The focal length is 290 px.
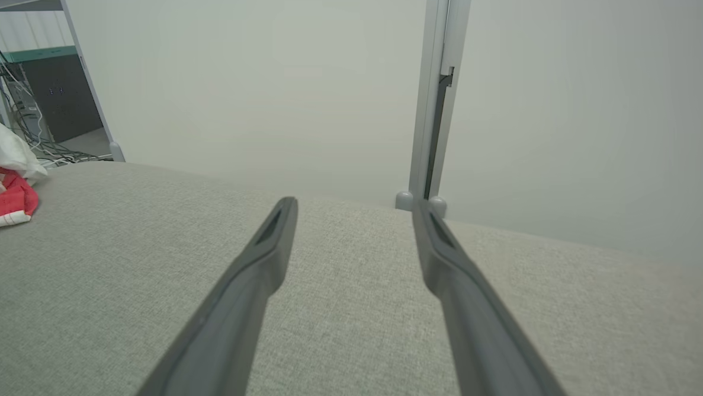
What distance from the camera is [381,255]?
270mm

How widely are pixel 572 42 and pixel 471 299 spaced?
531 millimetres

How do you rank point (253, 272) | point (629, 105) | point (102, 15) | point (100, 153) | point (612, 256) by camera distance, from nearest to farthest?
point (253, 272), point (612, 256), point (629, 105), point (102, 15), point (100, 153)

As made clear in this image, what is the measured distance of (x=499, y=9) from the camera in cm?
42.9

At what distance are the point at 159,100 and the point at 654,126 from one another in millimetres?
1077

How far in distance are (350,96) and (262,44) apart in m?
0.219

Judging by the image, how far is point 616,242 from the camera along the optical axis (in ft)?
1.706

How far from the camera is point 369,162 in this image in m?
0.636

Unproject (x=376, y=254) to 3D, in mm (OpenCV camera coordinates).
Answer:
(23, 52, 271)

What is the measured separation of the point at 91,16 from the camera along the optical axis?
0.730 m

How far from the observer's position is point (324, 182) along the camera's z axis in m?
0.705

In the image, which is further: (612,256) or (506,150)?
(506,150)

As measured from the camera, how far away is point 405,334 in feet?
0.642

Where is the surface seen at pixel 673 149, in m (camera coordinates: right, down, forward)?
(0.514, -0.078, 0.423)

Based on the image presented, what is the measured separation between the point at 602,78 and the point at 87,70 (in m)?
1.258

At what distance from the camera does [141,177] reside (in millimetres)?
444

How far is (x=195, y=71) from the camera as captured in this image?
692mm

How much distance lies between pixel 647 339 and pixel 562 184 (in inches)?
15.17

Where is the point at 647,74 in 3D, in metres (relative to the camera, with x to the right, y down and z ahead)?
(0.442, -0.184, 0.396)

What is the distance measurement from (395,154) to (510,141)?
8.51 inches

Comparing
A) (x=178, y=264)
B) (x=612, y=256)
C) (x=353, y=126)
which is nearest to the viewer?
(x=178, y=264)

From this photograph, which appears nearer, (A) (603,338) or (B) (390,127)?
(A) (603,338)

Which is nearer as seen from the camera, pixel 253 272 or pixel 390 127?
pixel 253 272
